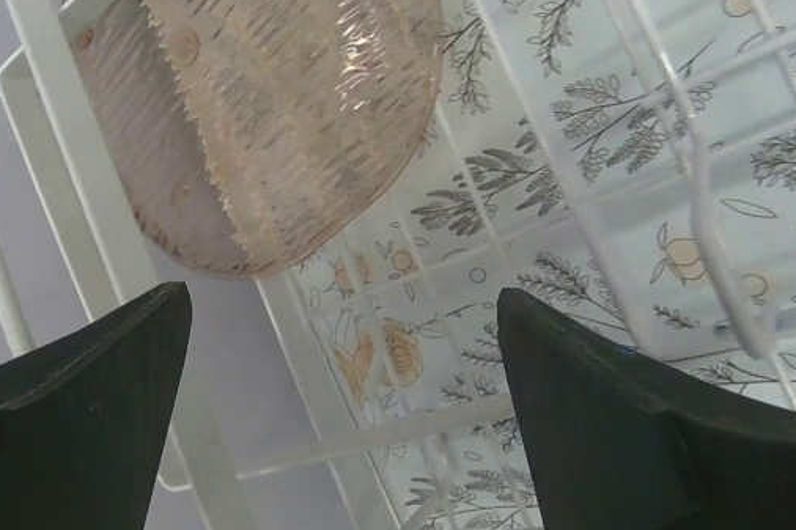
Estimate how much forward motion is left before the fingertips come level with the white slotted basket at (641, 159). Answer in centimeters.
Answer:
5.6 centimeters
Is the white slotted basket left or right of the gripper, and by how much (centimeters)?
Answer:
right: 9.2 centimeters
